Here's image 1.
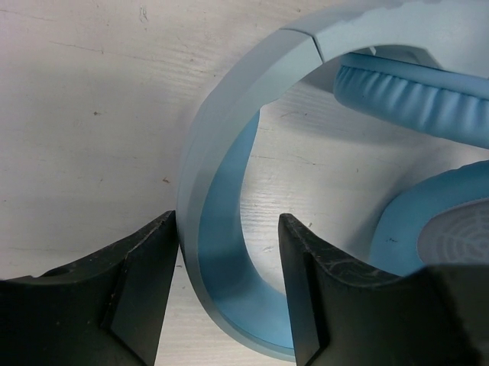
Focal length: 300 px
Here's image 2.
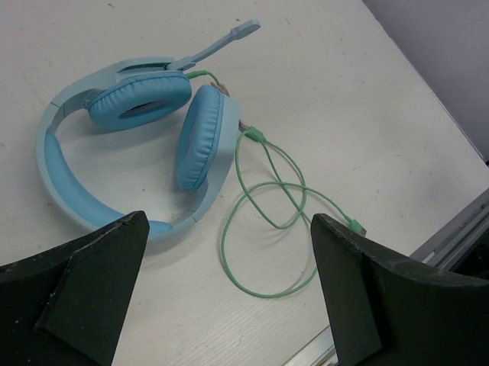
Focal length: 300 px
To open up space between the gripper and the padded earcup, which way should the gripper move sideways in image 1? Left.
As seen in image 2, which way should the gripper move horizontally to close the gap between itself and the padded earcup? Left.
